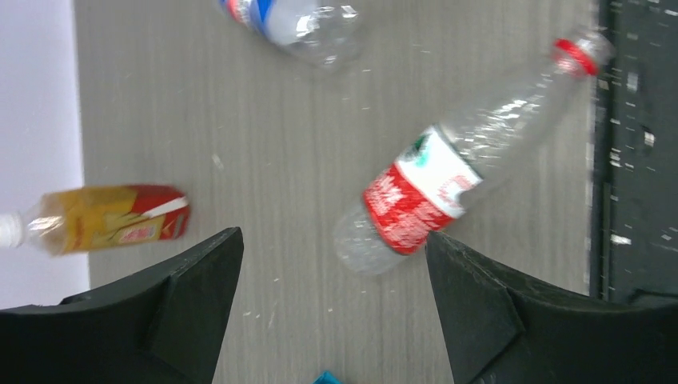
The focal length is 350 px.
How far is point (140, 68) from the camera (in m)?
0.480
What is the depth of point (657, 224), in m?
0.225
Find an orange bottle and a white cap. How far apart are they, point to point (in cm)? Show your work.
Orange bottle: pixel (85, 219), depth ~ 34.4 cm
White cap: pixel (10, 220), depth ~ 31.0 cm
Offset across the image ~ 4.3 cm
Depth offset = 34.4 - 31.0 = 3.4 cm
Straight-line distance = sqrt(offset across the image**2 + depth offset**2) = sqrt(4.3**2 + 3.4**2) = 5.5 cm
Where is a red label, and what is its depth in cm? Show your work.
Pixel: (405, 216)
Edge pixels: (381, 235), (420, 193)
Apparent size = sqrt((420 - 381)**2 + (235 - 193)**2) = 57 px
Real size ~ 4.3 cm
Depth = focal length * real size / apparent size = 350 * 4.3 / 57 = 26.4 cm
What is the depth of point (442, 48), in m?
0.285
